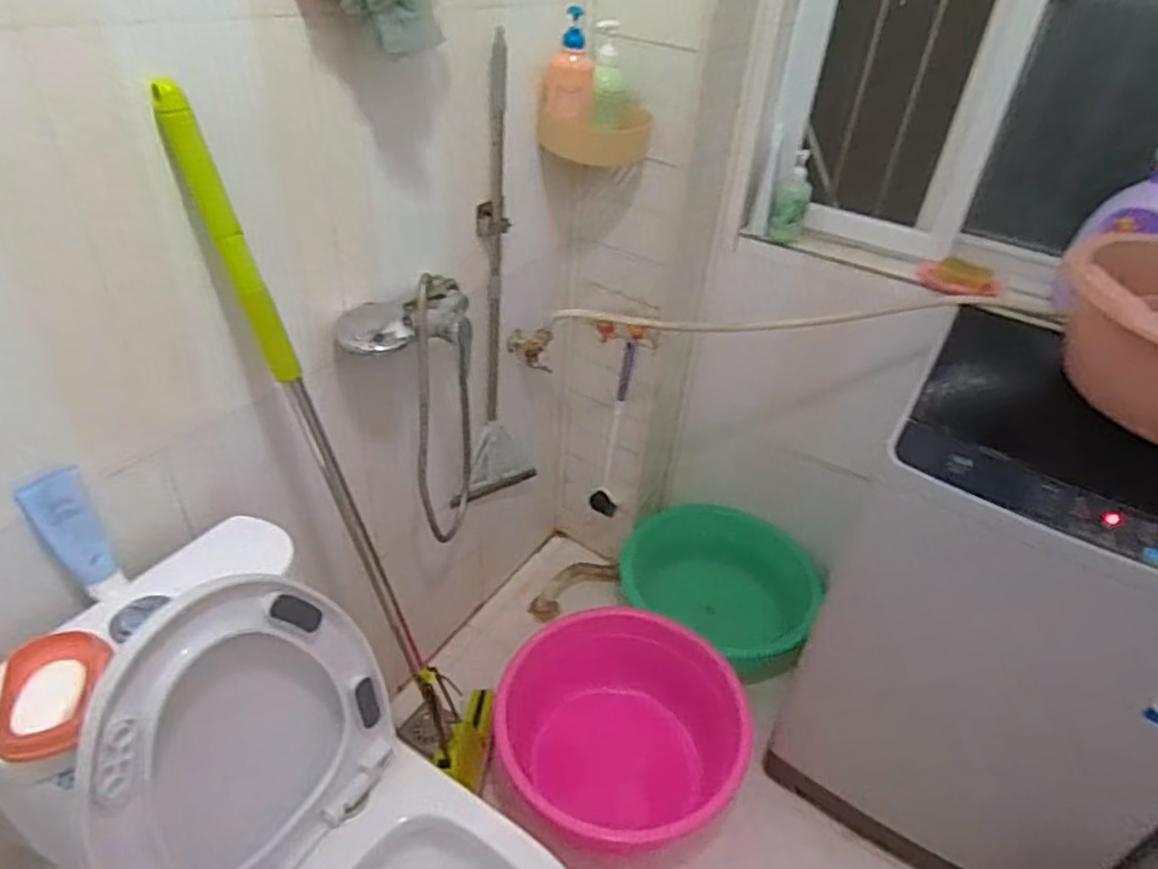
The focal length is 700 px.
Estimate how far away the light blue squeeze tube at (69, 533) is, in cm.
77.2
